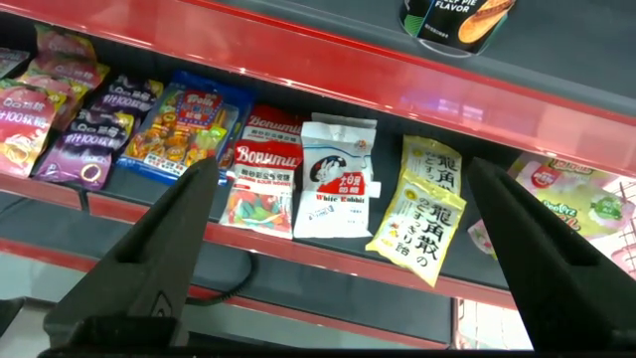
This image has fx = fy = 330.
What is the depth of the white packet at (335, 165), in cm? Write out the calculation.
Actual span ≈ 21.4 cm
Endpoints: (332, 236), (337, 125)
Apparent span = √((337 − 332)² + (236 − 125)²) = 111 px
Distance = focal length × actual span / apparent span = 330 × 21.4 / 111 = 63.6 cm
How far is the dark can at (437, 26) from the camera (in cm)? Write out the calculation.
Actual span ≈ 6.0 cm
Endpoints: (403, 26), (499, 26)
Apparent span = 499 − 403 = 96 px
Distance = focal length × actual span / apparent span = 330 × 6.0 / 96 = 20.6 cm
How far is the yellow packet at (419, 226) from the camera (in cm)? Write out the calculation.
Actual span ≈ 12.9 cm
Endpoints: (387, 211), (450, 242)
Apparent span = √((450 − 387)² + (242 − 211)²) = 70 px
Distance = focal length × actual span / apparent span = 330 × 12.9 / 70 = 60.8 cm
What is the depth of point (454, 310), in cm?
95.1
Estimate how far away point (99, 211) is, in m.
0.575
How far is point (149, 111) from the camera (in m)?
0.624
